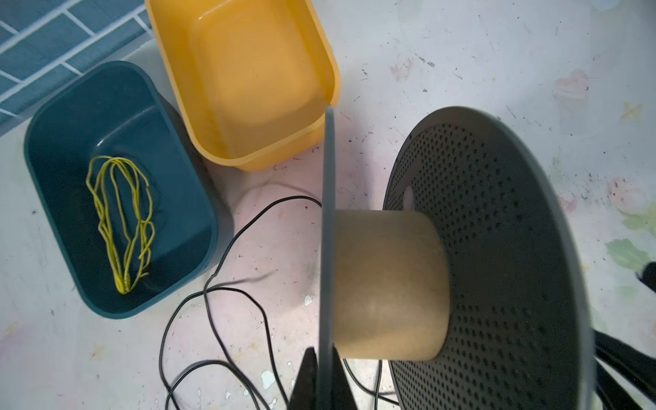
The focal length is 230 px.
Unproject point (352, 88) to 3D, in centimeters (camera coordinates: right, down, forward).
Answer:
(4.1, -16.0, 29.2)

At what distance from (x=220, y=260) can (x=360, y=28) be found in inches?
12.81

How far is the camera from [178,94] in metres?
0.24

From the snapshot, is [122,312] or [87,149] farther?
[87,149]

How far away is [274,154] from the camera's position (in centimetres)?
25.0

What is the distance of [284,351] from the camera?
0.28 meters

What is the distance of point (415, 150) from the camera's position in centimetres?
14.6

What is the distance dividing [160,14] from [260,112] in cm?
13.7

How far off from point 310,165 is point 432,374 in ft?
0.76

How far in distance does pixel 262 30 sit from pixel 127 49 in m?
0.22

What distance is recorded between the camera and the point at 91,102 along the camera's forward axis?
0.901 feet

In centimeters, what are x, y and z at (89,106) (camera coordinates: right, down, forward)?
(-27.5, -13.3, 27.6)

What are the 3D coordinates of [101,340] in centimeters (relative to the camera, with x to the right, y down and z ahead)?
(-28.9, 14.3, 30.4)

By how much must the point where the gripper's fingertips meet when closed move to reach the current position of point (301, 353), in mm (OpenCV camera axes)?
(-20, 94, 182)

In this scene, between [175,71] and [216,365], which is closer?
[175,71]

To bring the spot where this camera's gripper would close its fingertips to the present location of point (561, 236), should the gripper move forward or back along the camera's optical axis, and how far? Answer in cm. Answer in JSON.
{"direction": "back", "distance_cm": 2.9}

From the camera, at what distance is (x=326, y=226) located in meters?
0.07

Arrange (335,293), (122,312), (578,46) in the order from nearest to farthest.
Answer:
(335,293)
(122,312)
(578,46)

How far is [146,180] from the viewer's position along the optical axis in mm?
299

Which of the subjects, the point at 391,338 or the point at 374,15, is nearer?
the point at 391,338

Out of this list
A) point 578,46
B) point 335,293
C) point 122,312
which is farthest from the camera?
point 578,46

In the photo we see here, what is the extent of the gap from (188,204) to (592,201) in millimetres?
477

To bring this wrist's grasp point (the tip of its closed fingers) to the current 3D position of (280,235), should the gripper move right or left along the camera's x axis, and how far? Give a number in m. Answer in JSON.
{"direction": "left", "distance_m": 0.048}

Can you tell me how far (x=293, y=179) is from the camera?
0.954 feet

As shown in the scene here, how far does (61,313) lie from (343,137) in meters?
0.44

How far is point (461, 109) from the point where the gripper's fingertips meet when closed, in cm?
12.1

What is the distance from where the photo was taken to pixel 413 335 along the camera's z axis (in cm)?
11.8
